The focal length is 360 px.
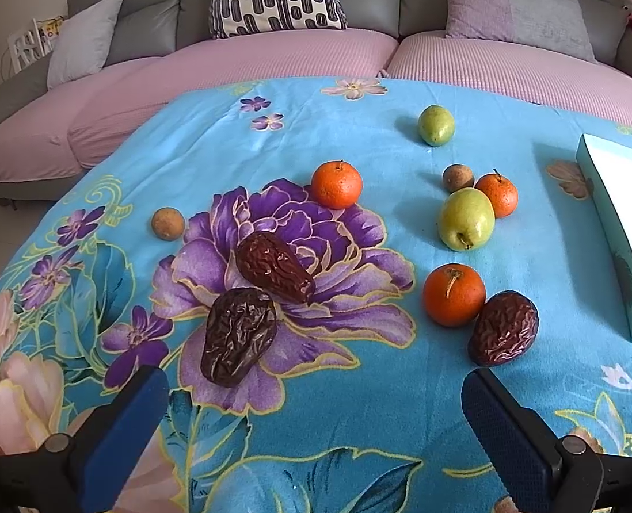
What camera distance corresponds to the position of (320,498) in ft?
0.403

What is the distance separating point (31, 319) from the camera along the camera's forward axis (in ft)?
0.671

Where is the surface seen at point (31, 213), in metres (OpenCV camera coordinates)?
(-1.212, -0.195, 1.140)

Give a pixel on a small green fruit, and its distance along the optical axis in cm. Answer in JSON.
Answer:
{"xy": [436, 124], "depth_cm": 30.5}

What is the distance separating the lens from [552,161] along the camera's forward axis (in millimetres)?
288

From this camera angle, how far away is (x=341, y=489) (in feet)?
0.411

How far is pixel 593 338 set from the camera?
0.520 ft

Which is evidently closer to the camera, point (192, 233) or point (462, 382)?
point (462, 382)

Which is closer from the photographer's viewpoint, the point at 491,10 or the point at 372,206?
the point at 372,206

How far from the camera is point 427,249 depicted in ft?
0.730

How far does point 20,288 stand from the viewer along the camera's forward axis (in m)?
0.228

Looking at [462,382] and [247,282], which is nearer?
[462,382]

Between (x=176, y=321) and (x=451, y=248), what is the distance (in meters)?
0.178

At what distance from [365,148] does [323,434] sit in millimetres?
256

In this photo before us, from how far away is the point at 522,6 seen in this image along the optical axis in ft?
1.877

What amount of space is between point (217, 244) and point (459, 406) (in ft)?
0.604

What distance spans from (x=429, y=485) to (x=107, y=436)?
12.5 cm

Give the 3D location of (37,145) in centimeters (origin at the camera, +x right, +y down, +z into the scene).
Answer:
(-81.7, -33.2, 76.2)

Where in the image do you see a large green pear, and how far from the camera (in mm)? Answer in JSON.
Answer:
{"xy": [466, 219], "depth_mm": 203}
